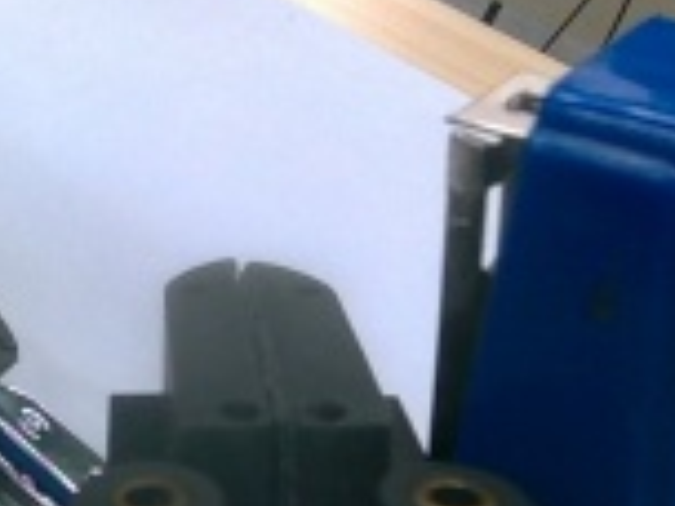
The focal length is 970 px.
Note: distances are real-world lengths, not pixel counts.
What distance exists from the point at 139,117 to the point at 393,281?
0.279 feet

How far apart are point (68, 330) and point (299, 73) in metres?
0.139

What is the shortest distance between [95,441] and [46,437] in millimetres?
26

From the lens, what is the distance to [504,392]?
0.237 ft

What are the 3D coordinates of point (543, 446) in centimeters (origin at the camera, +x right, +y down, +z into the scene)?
(1.4, 1.4, 7.2)

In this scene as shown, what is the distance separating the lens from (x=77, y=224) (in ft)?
0.757

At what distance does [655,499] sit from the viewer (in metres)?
0.071

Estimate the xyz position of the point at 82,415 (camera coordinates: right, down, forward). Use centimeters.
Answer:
(-5.2, 3.3, 18.9)

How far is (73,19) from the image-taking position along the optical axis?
11.74 inches

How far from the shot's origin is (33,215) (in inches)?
8.96

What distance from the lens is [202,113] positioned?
0.922 feet

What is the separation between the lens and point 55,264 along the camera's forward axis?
0.218 m

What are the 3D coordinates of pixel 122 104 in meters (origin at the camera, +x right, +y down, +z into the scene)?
(-0.062, -0.043, 0.272)

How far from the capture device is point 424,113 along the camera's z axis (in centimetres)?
31.5

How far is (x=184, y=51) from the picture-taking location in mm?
303

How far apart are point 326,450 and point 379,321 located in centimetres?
16.9
